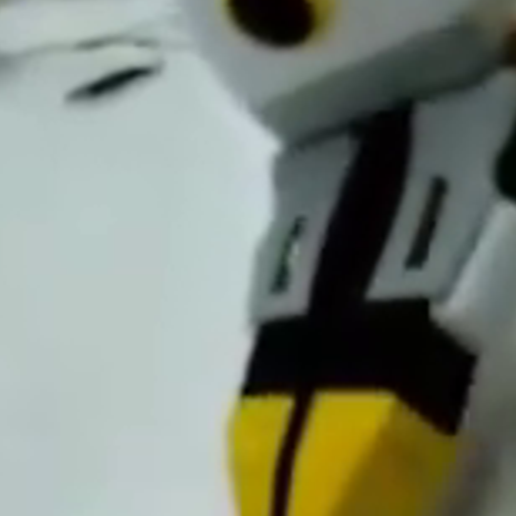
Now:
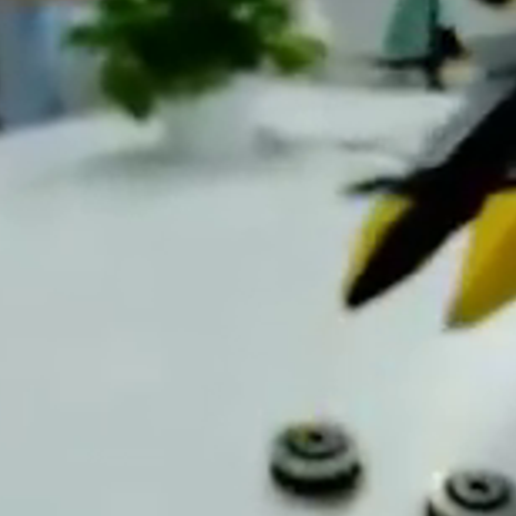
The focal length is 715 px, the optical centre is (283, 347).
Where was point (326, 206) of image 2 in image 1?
[49, 120]
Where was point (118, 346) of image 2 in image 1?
out of view
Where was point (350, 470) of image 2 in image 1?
out of view
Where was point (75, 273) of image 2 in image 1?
out of view
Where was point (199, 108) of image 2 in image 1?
out of view
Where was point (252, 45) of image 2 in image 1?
out of view
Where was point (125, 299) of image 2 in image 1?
out of view
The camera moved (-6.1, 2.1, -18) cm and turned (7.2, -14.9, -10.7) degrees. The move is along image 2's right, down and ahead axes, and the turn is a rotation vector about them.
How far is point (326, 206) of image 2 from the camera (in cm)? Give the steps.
Same point in image 1: (49, 120)
Lens distortion: too large to triangulate
Depth by eye ≈ 77.5 cm
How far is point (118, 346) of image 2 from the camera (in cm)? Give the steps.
Same point in image 1: out of view, so can't triangulate
Depth by eye ≈ 45.4 cm
